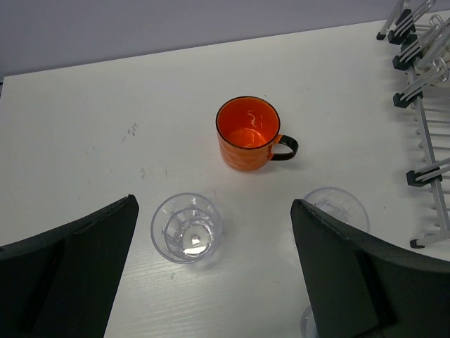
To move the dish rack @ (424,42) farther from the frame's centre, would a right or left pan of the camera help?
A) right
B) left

B

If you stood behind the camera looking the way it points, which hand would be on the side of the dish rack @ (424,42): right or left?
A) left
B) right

B

